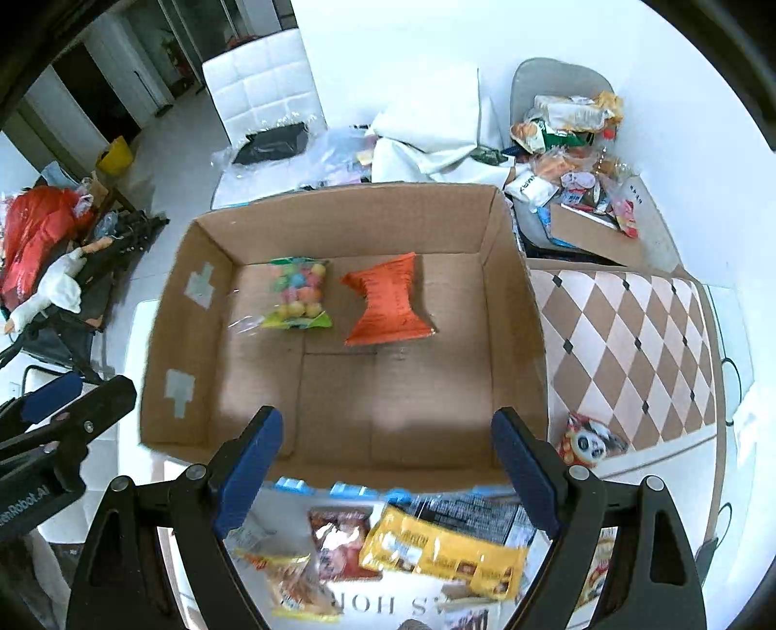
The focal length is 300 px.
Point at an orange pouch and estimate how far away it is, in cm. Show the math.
Location: (389, 320)
Opposite edges: (372, 267), (390, 341)
Span in pixels = sqrt((390 - 372)^2 + (341 - 267)^2) = 76 px
Real span: about 7.3 cm
Depth = focal length * real span / span in pixels = 300 * 7.3 / 76 = 28.8 cm
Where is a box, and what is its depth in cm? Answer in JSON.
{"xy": [394, 414], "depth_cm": 28.2}
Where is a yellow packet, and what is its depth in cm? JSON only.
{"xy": [402, 543], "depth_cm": 22.7}
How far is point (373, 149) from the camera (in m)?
0.689
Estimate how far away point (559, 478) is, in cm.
6.5
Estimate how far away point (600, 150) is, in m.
0.581
